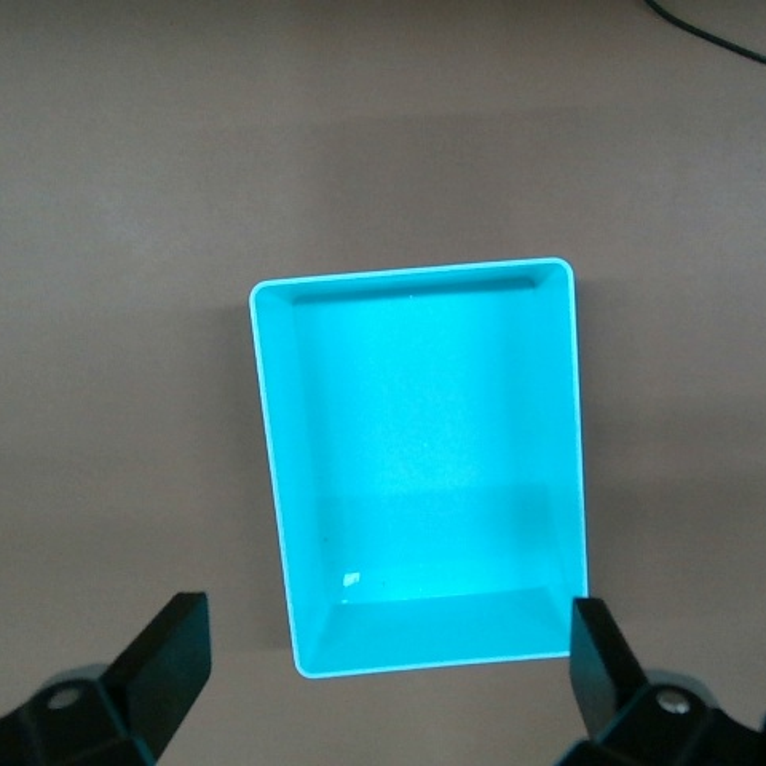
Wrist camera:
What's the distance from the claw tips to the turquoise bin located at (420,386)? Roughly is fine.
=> 41 cm, roughly.
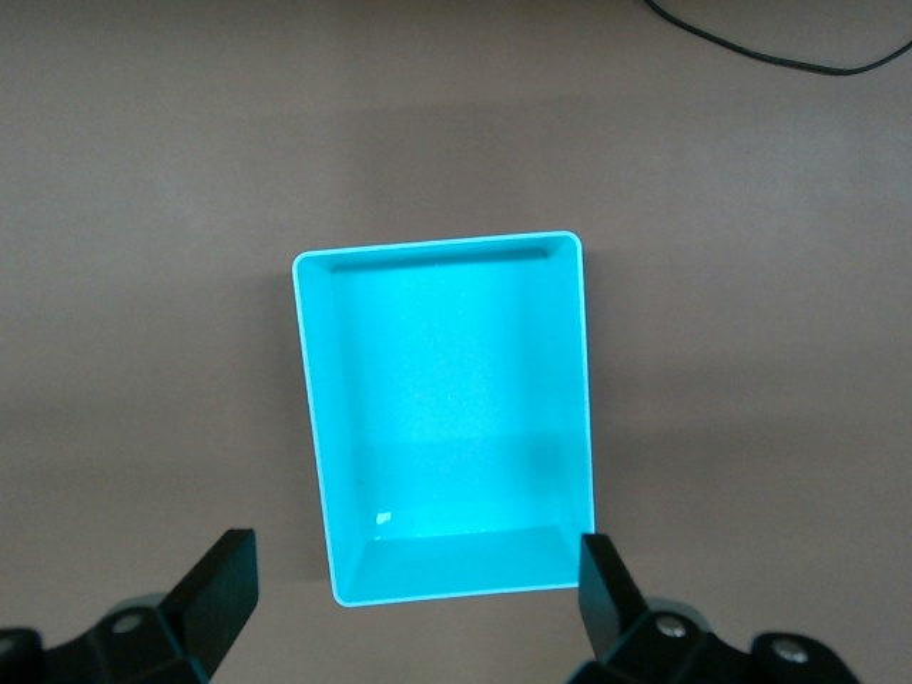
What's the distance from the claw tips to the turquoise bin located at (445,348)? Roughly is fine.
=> 41 cm, roughly.
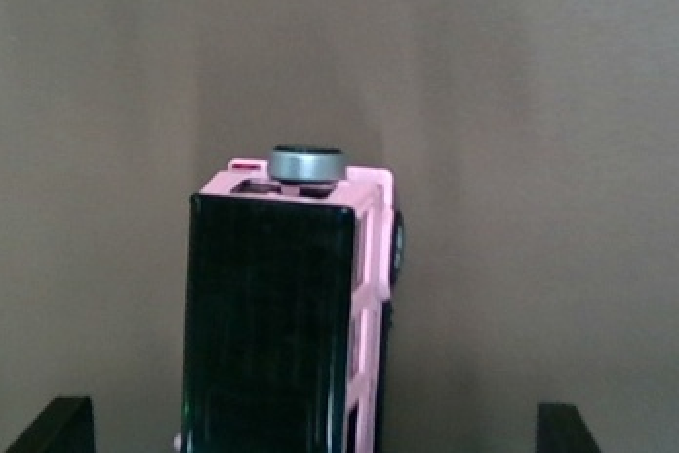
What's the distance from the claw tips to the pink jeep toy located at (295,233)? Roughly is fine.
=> 4 cm, roughly.
